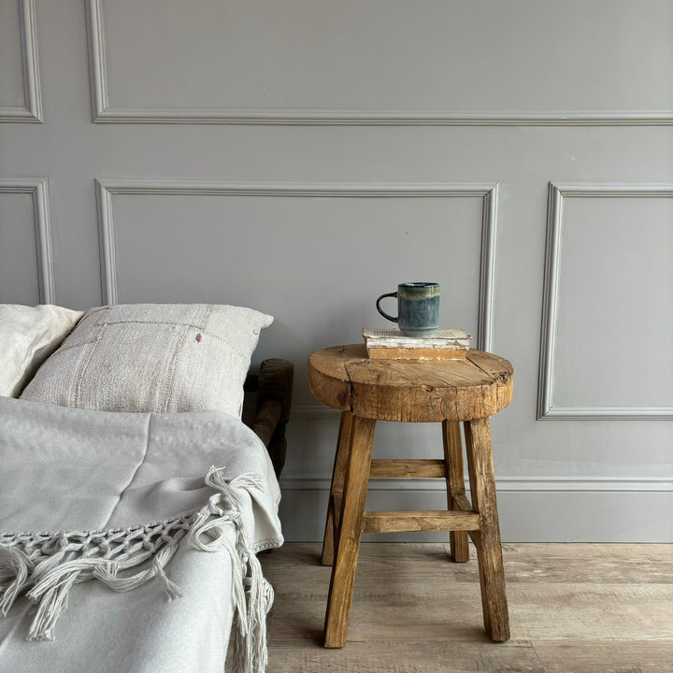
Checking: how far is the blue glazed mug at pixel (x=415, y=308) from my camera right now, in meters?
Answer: Maybe 1.847 m.
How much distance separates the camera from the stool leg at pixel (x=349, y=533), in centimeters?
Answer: Looks like 171.9 cm.
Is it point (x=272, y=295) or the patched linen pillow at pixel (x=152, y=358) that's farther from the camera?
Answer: Point (x=272, y=295), it's more distant.
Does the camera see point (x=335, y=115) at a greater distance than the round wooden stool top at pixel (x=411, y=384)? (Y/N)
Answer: Y
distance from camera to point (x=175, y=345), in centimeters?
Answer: It's 174.8 cm away.
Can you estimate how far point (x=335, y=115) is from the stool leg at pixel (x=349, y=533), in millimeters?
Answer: About 861 mm, straight-line.
